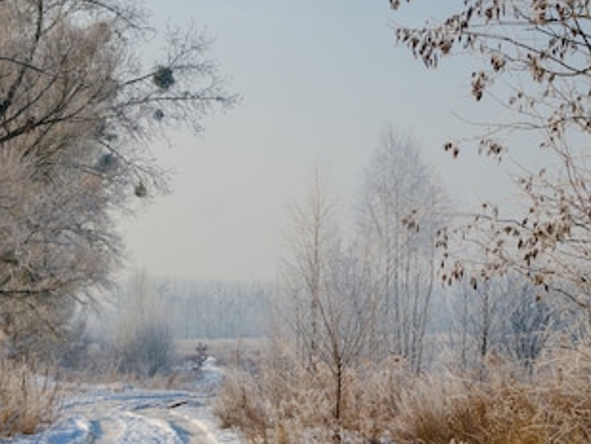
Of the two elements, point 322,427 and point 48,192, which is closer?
point 322,427

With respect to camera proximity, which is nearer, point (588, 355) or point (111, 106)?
point (588, 355)

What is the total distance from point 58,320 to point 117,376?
58.5 feet

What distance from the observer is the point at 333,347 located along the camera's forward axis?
13.2m

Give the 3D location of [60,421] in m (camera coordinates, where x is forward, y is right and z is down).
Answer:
(14.89, -3.78, 3.25)

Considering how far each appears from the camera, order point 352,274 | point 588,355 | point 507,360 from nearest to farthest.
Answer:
1. point 588,355
2. point 507,360
3. point 352,274

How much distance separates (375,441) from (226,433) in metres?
4.81

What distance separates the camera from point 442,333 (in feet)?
90.1

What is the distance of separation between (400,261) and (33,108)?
9.37 meters

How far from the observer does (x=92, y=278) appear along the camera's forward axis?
23790 millimetres

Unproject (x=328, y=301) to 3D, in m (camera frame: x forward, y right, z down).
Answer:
(14.72, 0.55, 1.32)

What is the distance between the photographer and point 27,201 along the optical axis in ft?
63.8

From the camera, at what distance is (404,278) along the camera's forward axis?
22256 millimetres

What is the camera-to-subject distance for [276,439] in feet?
39.7

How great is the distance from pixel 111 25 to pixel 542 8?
16438 mm

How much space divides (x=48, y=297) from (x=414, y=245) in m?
9.07

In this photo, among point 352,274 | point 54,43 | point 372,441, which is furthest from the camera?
point 54,43

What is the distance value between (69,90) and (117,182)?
414cm

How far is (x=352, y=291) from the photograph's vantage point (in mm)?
16454

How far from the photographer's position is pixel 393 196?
2495 cm

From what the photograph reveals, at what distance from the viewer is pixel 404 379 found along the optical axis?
1242 cm

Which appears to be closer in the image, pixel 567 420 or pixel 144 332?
pixel 567 420

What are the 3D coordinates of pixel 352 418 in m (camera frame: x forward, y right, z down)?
(12.31, 0.81, 2.74)
